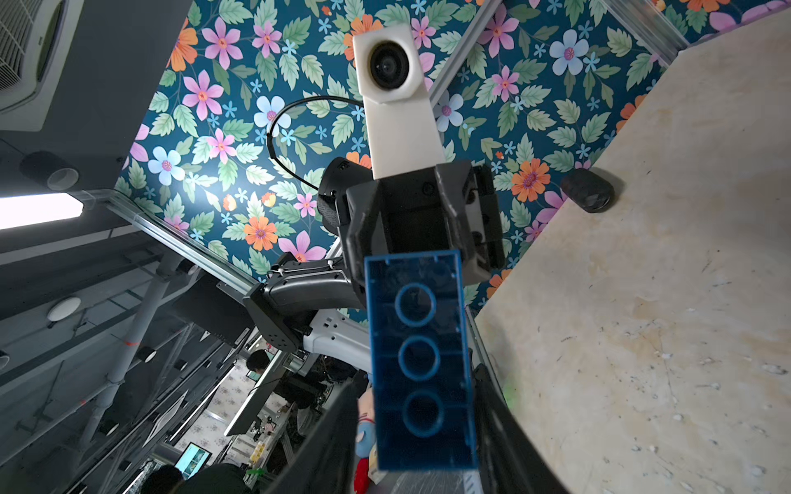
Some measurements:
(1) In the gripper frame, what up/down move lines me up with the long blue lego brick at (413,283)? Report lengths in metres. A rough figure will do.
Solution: up: 0.04 m
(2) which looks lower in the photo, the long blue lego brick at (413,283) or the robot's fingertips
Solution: the robot's fingertips
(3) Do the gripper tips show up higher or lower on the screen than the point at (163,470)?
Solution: higher
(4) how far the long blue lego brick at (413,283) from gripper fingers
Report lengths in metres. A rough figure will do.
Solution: 0.04 m
